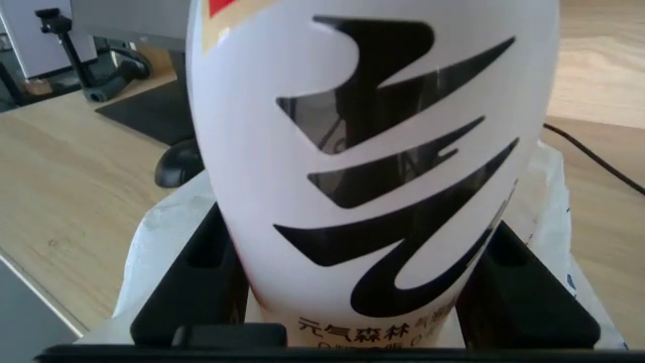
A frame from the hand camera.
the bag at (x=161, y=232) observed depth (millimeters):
182
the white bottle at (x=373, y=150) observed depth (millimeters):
54
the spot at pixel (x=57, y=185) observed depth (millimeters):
392
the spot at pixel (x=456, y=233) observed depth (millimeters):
65
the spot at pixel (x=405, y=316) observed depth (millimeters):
76
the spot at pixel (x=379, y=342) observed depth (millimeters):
81
